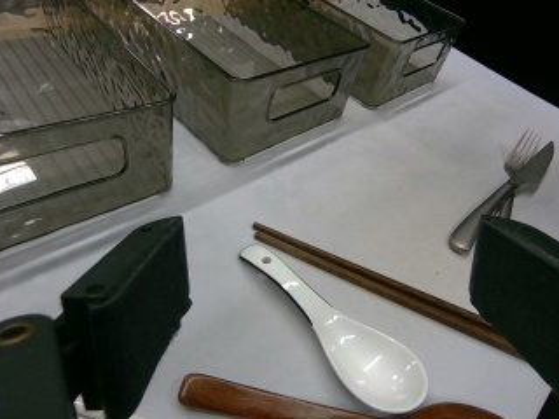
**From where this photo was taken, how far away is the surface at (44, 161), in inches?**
11 inches.

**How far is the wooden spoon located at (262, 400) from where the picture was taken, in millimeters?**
192 millimeters.

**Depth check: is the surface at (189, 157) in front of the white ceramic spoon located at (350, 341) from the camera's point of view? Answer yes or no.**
No.

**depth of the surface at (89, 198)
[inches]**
9 inches.

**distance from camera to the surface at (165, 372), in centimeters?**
20 centimeters.

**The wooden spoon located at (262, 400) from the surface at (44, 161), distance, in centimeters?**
22 centimeters.

